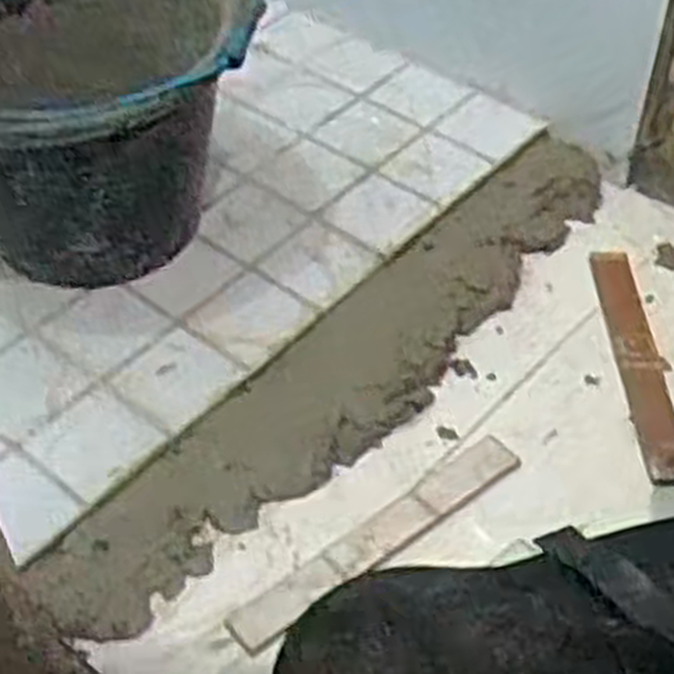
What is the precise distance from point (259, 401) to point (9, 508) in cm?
19.8

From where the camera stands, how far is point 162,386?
810 millimetres

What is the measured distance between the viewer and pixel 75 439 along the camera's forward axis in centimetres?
76.9

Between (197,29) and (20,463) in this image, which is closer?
(20,463)

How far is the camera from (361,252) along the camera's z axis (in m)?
0.90

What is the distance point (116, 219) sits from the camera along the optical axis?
80.9 centimetres

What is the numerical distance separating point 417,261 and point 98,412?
0.30m

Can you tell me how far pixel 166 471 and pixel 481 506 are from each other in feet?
0.75

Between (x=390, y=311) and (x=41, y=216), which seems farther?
(x=390, y=311)

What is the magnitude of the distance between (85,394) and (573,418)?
1.226 ft

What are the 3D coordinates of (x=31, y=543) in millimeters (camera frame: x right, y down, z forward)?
(-207, 140, 716)

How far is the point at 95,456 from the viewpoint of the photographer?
763 millimetres

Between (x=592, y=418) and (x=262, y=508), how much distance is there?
27.0 centimetres

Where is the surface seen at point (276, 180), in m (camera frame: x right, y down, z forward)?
(-0.055, -0.143, 0.976)

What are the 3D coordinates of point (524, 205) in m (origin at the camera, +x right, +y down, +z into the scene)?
(0.170, -0.119, 0.972)

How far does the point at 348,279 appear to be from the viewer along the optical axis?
88.8 centimetres

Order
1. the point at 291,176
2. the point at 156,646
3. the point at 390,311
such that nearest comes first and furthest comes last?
the point at 156,646, the point at 390,311, the point at 291,176

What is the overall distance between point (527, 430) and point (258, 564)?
0.23 metres

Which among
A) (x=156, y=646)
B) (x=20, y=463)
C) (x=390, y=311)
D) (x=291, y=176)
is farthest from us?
(x=291, y=176)

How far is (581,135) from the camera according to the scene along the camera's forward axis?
39.79 inches

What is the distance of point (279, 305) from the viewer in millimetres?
862

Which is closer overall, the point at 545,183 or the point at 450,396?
the point at 450,396

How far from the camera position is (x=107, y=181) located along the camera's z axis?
772 millimetres
